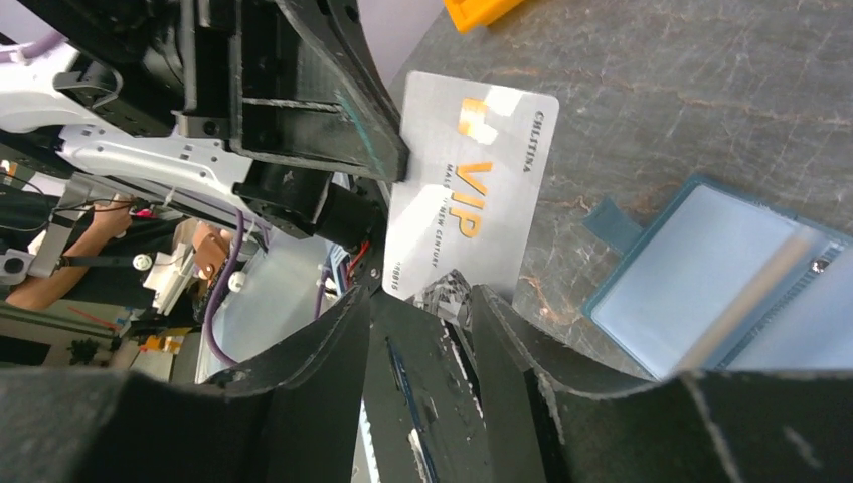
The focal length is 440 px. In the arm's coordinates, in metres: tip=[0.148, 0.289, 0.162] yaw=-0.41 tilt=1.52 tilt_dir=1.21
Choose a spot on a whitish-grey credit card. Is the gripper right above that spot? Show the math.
Whitish-grey credit card: pixel (478, 126)
Spot straight below the gripper: (446, 304)
Error right in the picture ≈ 0.043 m
Error up in the picture ≈ 0.037 m
Picture right, in the arm's axes = (cos(yaw), sin(yaw)) = (cos(-0.41), sin(-0.41)) = (0.917, -0.399)
Picture up, in the arm's axes = (-sin(yaw), cos(yaw)) = (0.399, 0.917)
Move = error right · picture right + error up · picture up = 0.043 · (0.917, -0.399) + 0.037 · (0.399, 0.917) = (0.054, 0.017) m
Target = tip + move = (0.148, 0.289) + (0.054, 0.017) = (0.202, 0.306) m
Distance to move = √(0.054² + 0.017²) = 0.057 m
Lined up (within 0.02 m)? 0.057 ≥ 0.02, so no
